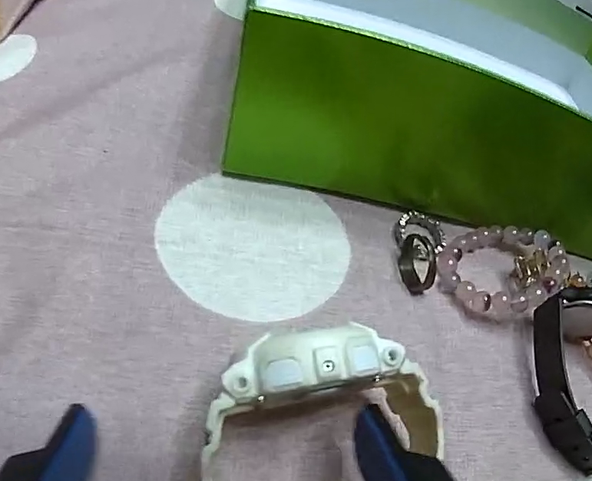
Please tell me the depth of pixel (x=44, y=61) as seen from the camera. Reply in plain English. Pixel (x=44, y=61) sits about 21cm away.
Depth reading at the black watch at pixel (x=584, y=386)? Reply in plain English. Depth: 17cm.
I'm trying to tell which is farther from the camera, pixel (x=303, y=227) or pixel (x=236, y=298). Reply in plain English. Pixel (x=303, y=227) is farther.
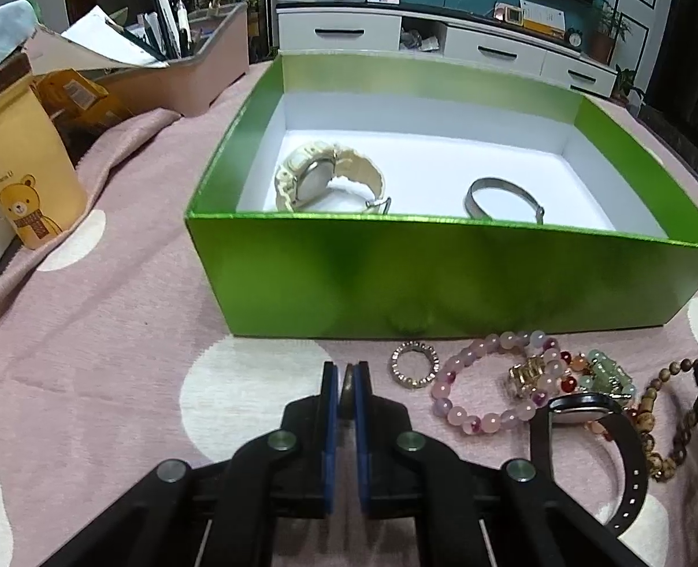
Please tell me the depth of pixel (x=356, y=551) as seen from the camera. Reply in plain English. Pixel (x=356, y=551) sits about 10cm away.
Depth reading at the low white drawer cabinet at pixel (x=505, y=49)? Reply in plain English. Depth: 144cm.
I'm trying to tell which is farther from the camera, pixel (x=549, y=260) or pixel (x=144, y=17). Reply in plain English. Pixel (x=144, y=17) is farther.
